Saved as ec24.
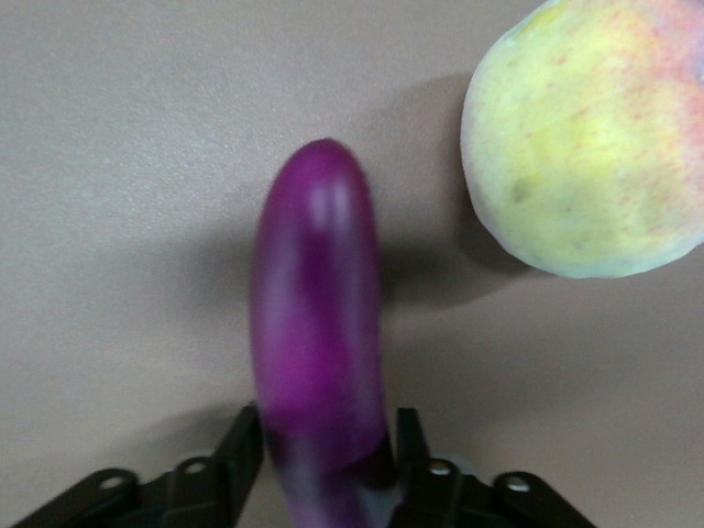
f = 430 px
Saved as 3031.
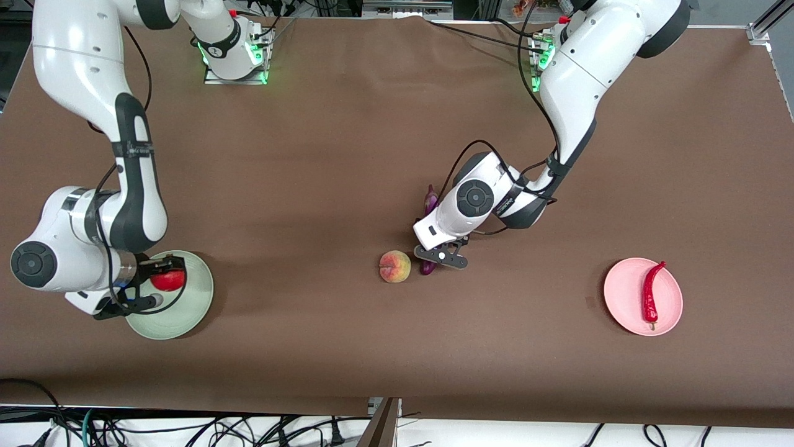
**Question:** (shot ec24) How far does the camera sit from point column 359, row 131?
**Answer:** Approximately 147 mm.

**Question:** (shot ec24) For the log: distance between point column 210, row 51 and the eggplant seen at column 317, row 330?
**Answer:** My estimate is 96 mm.

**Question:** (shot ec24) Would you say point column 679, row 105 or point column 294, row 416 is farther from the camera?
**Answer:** Probably point column 294, row 416.

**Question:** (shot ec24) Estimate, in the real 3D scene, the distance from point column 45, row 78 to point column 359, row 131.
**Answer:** About 99 mm.

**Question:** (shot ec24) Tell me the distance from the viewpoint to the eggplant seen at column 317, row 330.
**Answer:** Close to 117 mm.

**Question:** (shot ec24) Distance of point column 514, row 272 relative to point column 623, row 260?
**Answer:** About 60 mm apart.

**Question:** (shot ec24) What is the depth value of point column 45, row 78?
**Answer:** The depth is 130 mm.

